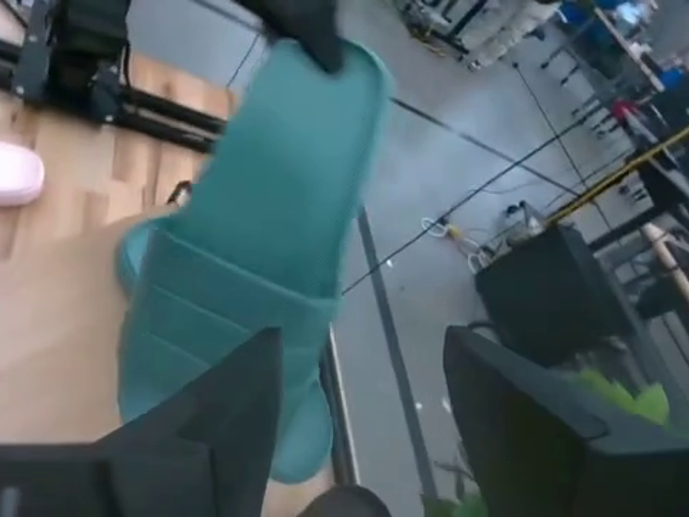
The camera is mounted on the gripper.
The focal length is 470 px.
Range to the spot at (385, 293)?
2.292 meters.
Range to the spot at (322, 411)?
0.425 meters.
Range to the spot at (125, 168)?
0.648 meters.
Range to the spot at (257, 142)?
0.254 meters.
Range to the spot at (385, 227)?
2.594 meters.
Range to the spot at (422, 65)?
4.456 meters.
